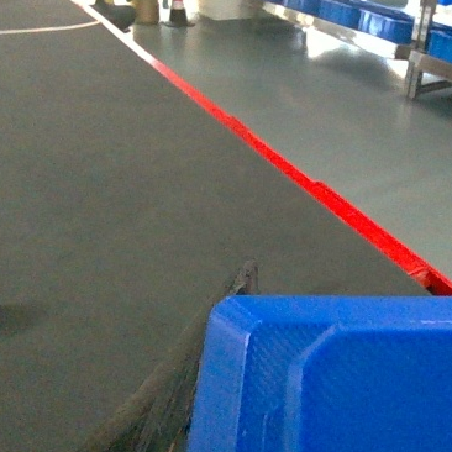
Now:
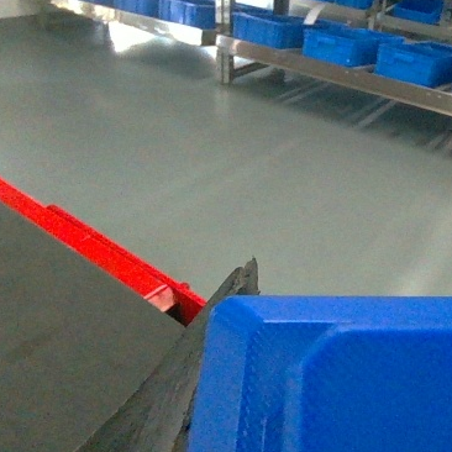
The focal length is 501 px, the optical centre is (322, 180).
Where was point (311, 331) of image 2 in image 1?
on the gripper
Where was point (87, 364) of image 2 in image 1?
hidden
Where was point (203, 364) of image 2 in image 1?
on the gripper
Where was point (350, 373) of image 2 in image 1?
on the gripper
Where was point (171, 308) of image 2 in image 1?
[430, 289]
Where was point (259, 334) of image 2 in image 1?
on the gripper
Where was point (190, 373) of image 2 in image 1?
on the gripper
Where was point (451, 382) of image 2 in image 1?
on the gripper
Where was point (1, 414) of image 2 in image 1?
hidden
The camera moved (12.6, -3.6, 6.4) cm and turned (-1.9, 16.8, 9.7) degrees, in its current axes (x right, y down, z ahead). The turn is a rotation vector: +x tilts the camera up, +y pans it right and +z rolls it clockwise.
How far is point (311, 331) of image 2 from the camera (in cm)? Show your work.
Match in image 1: it moves with the camera, so can't triangulate
Depth by eye ~ 6.2 cm
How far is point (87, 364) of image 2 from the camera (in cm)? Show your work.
Match in image 1: hidden, so can't triangulate
Depth by eye ~ 42.3 cm
